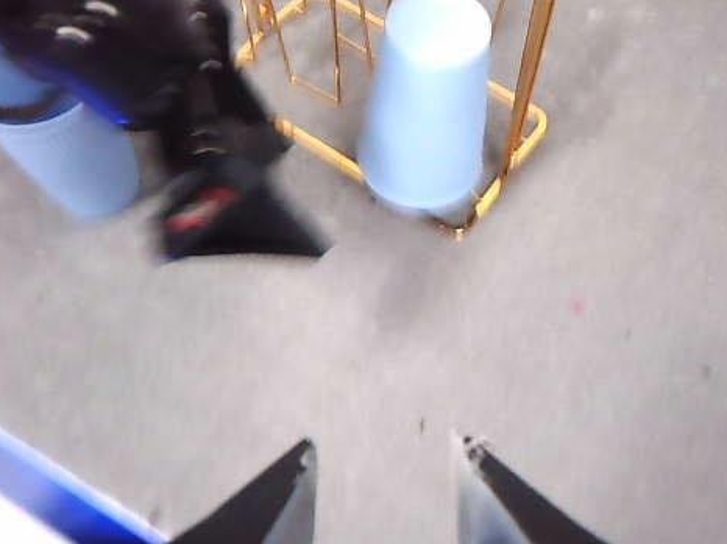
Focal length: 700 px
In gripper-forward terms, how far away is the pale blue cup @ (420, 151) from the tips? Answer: 31.5 cm from the fingertips.
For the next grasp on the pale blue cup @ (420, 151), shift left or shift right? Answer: Easy: right.
